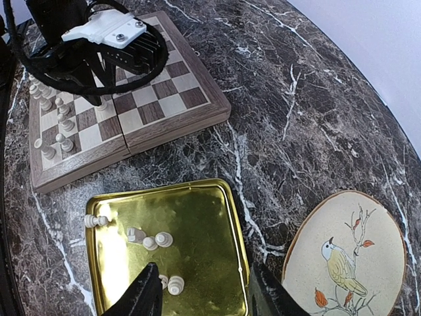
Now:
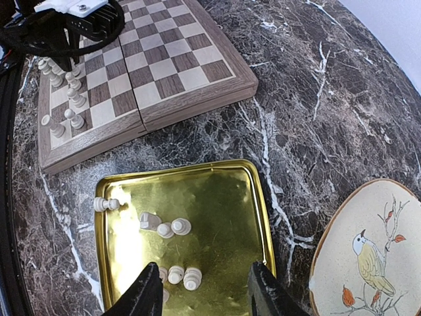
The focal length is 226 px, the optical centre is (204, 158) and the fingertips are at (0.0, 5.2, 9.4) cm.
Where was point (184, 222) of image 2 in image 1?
[166, 235]
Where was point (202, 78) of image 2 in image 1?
[181, 105]
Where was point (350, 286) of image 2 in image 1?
[322, 288]
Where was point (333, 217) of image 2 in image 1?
[301, 227]
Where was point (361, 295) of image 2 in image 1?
[333, 297]
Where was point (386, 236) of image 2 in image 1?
[354, 241]
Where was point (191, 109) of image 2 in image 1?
[170, 134]
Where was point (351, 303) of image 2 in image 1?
[324, 303]
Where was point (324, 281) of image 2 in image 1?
[296, 284]
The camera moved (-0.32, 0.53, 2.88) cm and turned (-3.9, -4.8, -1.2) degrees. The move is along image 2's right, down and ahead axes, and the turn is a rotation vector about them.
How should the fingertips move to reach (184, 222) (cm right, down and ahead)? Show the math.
In image 1: (166, 235)
Lens distortion: small
With the camera's turn undone = (166, 235) rotated by (3.9, 4.8, 1.2) degrees = (184, 217)
Shift in y = 217 - 222 = -5 px, too small to triangulate
Depth ~ 19.0 cm
Right of the camera ~ -1.8 cm
Down from the camera ~ 5.5 cm
Offset = (right, down, depth) - fingertips = (-1.8, 5.5, 19.0) - (0.0, 5.2, 9.4) = (-1.8, 0.3, 9.6) cm
Between the fingers? no
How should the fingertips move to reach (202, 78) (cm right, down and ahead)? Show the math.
In image 1: (181, 105)
Lens distortion: too large to triangulate
Depth ~ 25.6 cm
Right of the camera ~ -0.2 cm
Down from the camera ~ -9.4 cm
Offset = (right, down, depth) - fingertips = (-0.2, -9.4, 25.6) - (0.0, 5.2, 9.4) = (-0.2, -14.6, 16.2) cm
Between the fingers? no
